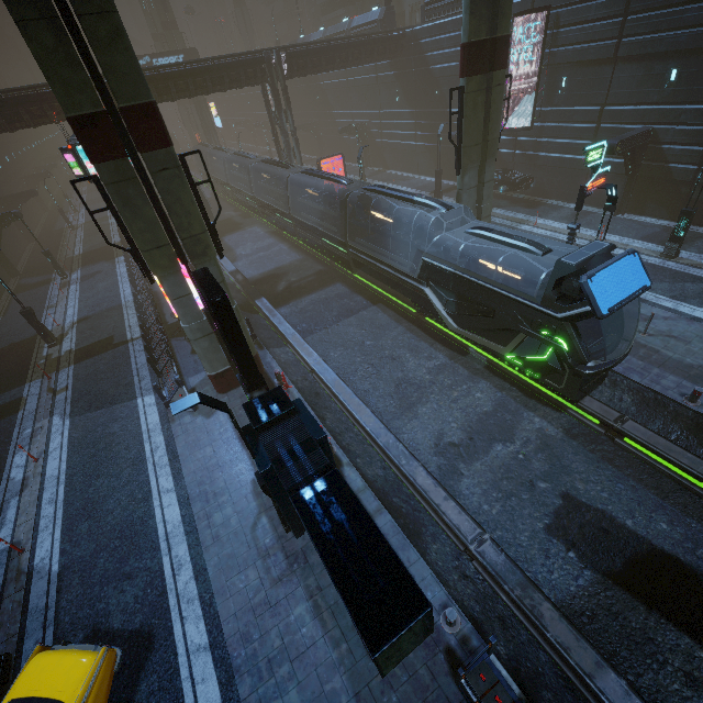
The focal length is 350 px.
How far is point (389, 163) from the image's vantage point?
4156 centimetres

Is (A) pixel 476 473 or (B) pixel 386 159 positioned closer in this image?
(A) pixel 476 473

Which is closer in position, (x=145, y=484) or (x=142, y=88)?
(x=142, y=88)

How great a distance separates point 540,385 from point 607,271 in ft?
17.8

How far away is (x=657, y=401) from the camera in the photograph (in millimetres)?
12148

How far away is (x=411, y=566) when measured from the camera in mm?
9086

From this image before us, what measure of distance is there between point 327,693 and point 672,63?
30729 millimetres

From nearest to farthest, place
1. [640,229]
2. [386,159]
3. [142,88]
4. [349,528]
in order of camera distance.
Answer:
1. [349,528]
2. [142,88]
3. [640,229]
4. [386,159]

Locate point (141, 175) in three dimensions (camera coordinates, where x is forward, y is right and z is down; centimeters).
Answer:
(1058, -633, -531)

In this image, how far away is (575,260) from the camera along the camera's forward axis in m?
10.3

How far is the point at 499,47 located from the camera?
560 inches

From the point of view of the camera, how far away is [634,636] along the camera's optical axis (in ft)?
27.1

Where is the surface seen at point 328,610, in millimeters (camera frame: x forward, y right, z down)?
(8609, -552, 6336)

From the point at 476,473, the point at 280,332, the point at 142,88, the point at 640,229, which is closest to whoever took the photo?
the point at 142,88

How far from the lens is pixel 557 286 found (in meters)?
10.9

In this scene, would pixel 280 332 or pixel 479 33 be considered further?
pixel 280 332

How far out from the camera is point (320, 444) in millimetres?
8555

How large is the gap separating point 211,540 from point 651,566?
12.1 metres

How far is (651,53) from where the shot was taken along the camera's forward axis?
19.0 metres

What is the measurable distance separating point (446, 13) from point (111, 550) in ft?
132

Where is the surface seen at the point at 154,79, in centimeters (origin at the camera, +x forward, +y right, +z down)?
(2450, -1374, -1895)

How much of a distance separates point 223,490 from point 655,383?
1534cm

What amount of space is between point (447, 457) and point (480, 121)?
1441 cm
